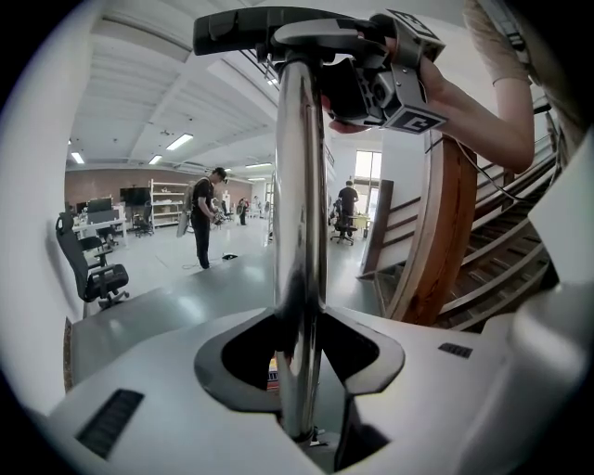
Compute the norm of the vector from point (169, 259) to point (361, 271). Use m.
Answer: about 3.51 metres
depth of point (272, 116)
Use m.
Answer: about 1.95 metres
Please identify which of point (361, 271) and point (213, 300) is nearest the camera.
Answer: point (213, 300)
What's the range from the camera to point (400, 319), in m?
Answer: about 0.41 metres
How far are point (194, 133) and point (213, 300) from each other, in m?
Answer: about 3.91 metres
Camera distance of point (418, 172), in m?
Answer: about 1.24 metres
